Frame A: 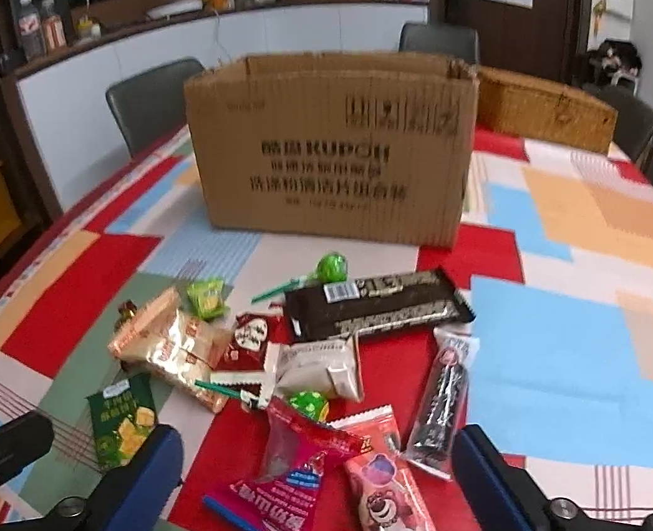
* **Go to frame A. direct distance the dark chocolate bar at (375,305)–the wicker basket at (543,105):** 0.532 m
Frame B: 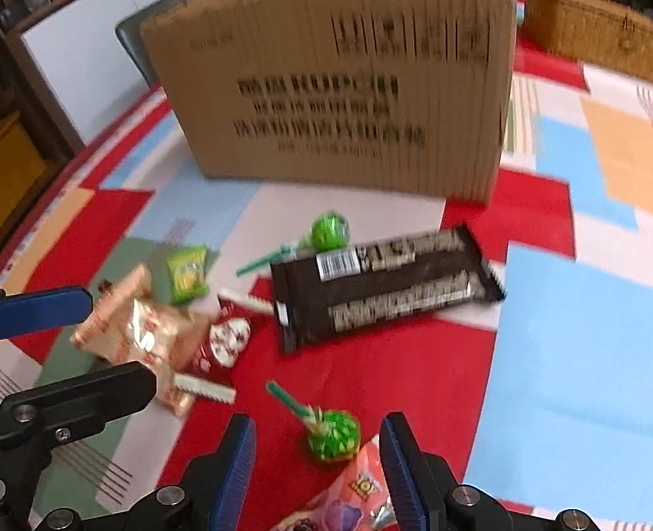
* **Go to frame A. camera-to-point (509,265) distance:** 0.317 m
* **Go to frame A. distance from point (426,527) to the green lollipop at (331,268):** 0.191 m
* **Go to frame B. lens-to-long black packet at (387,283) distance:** 0.210 m
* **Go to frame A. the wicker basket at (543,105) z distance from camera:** 0.541 m
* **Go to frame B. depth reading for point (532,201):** 0.253 m
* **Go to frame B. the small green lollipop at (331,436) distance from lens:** 0.158 m
